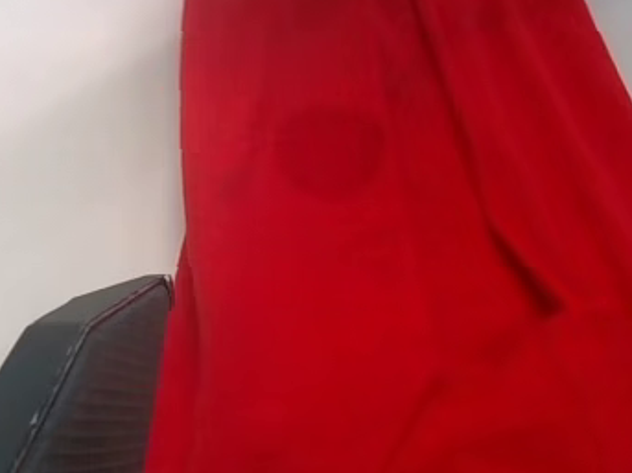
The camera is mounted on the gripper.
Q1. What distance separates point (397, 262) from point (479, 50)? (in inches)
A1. 4.1 in.

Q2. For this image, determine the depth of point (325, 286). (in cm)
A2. 20.4 cm.

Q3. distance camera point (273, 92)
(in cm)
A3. 25.3 cm.

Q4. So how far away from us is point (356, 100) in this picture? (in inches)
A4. 10.1 in.

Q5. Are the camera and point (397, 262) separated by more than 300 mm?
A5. No.

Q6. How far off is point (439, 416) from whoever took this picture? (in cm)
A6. 17.8 cm.

